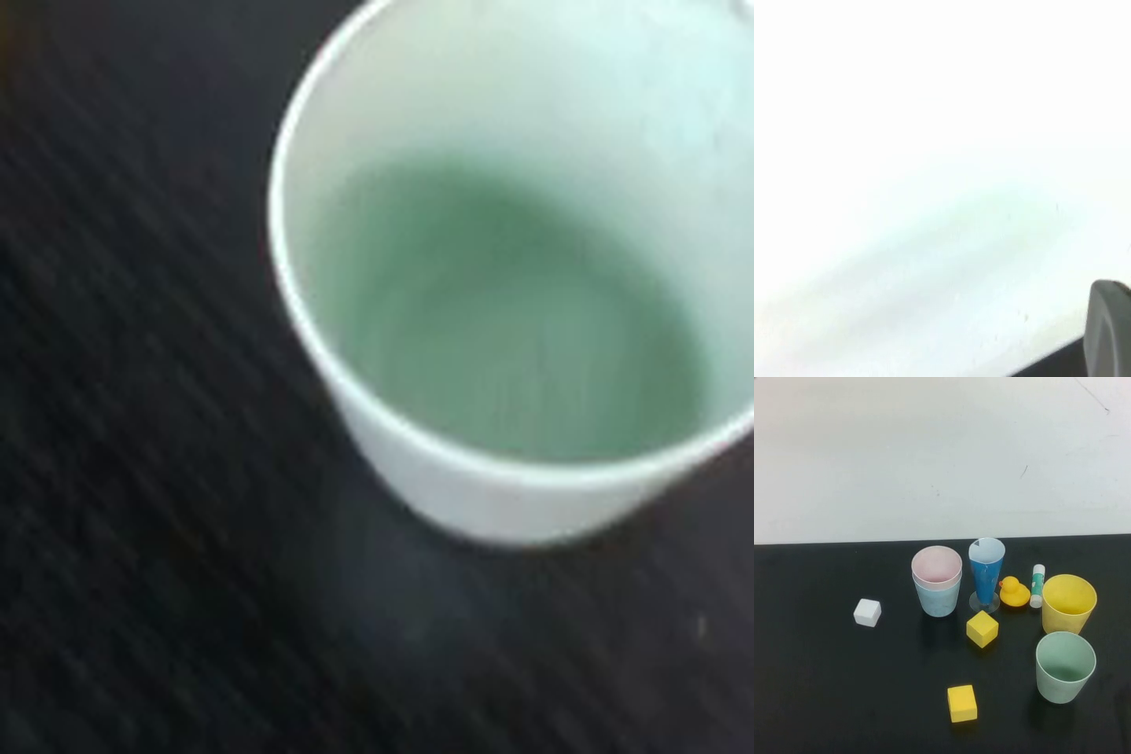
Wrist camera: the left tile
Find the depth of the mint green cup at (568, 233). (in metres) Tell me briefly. The depth is 0.406 m.
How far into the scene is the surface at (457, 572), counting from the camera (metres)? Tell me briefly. The camera is 0.397 m from the surface at (457, 572).
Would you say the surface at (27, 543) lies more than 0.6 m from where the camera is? no
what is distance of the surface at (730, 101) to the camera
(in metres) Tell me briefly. About 0.370 m.
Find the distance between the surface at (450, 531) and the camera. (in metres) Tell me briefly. Approximately 0.394 m.
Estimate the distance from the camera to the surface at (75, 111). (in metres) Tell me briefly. The camera is 0.423 m from the surface at (75, 111).
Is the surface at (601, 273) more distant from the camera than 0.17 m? yes
